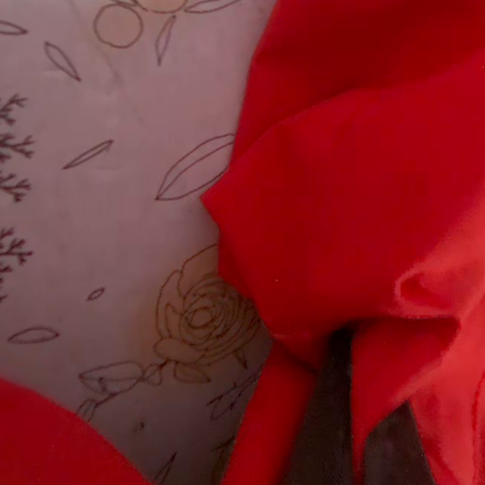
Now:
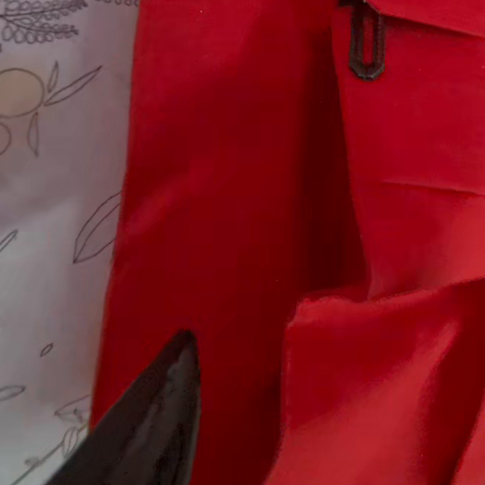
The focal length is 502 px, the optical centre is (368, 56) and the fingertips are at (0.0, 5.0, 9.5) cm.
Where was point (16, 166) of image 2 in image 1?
[135, 67]
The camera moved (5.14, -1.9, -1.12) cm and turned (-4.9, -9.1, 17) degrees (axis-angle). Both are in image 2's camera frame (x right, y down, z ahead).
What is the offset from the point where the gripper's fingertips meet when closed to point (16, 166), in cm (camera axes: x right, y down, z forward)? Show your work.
Match in image 1: (135, 67)
Lens distortion: small
Without the rotation = (135, 67) rotated by (4.9, 9.1, -17) degrees = (232, 78)
Parallax in x = 232 - 16 = 216 px
Pixels from centre = 232 - 368 = -136 px
Depth = (focal length * move right - pixels from centre * move ahead) / parallax = (502 * 5.14 - (-136) * (-1.12)) / 216 = (2580.28 - 152.32) / 216 = 2427.96 / 216 = 11.2 cm
Right of the camera ≈ -7.9 cm
Down from the camera ≈ 2.3 cm
Offset = (right, down, depth) - fingertips = (-7.9, 2.3, 11.2) - (0.0, 5.0, 9.5) = (-7.9, -2.7, 1.7) cm
Would the fingertips close on that exact spot? no
